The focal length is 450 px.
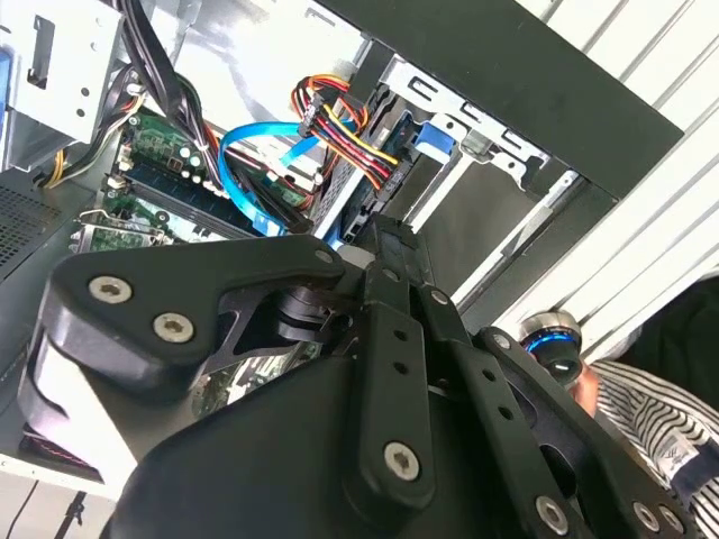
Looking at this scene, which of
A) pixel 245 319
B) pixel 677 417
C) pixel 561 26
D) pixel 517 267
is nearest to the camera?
pixel 245 319

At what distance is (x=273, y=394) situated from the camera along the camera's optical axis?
0.073 metres

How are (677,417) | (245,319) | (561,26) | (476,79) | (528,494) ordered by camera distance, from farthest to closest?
(677,417), (561,26), (476,79), (245,319), (528,494)

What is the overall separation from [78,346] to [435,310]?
8.3 cm

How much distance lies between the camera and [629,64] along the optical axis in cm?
33.3

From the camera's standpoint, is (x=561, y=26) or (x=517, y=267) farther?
(x=561, y=26)

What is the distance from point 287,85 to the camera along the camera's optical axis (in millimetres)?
340

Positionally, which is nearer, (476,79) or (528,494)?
(528,494)

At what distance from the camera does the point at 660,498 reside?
3.30 inches

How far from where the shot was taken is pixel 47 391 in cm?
7.3

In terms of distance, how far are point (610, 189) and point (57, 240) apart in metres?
0.377

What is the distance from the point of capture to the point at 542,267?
0.725 ft

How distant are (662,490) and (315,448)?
0.233 ft

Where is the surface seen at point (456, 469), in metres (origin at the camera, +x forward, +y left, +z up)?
(0.075, -0.017, -0.034)

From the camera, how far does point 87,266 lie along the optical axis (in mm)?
73

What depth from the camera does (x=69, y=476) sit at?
345 millimetres

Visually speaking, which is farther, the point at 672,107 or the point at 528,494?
the point at 672,107

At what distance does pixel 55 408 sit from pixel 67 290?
0.90 inches

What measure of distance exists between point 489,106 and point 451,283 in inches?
5.72

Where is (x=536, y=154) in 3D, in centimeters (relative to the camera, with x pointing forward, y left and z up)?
(19.2, -7.7, 4.9)

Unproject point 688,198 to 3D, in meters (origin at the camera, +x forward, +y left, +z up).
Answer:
(0.391, -0.294, 0.062)

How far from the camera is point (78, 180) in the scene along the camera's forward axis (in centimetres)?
37.7

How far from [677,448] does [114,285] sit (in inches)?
31.72
